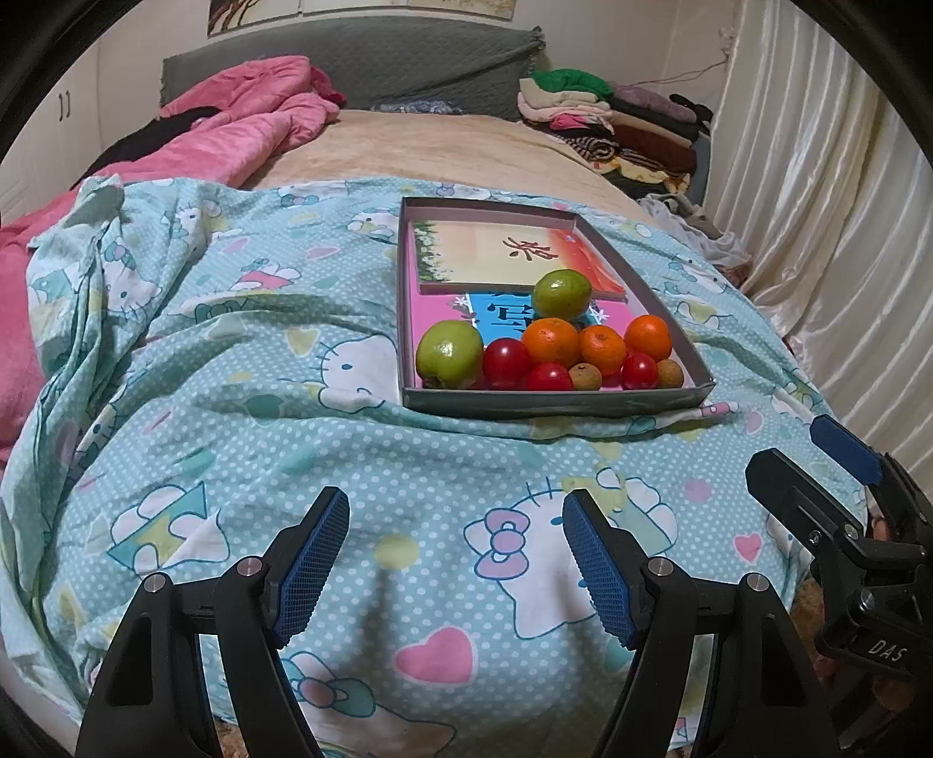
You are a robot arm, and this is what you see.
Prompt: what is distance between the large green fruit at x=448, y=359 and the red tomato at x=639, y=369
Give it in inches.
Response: Approximately 5.3 in.

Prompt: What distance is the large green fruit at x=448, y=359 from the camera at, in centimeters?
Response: I'd say 19.4 cm.

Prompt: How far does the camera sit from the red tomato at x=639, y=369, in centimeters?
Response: About 22.8 cm.

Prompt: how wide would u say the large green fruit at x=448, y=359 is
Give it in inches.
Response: Close to 1.5 in.

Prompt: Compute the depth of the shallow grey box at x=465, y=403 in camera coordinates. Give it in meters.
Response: I'd say 0.192 m.

